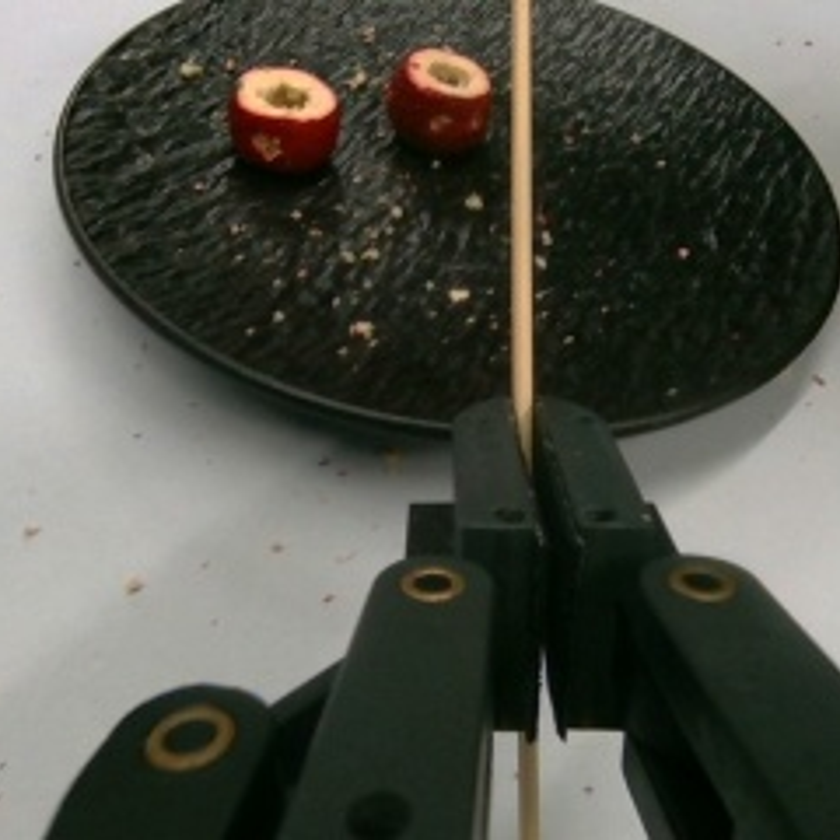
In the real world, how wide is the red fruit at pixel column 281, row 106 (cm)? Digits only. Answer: 2.8
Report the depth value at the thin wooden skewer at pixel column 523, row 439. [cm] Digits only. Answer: 9.7
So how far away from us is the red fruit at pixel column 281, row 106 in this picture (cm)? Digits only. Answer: 20.8
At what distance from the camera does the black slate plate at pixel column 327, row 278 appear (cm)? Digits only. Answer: 18.2
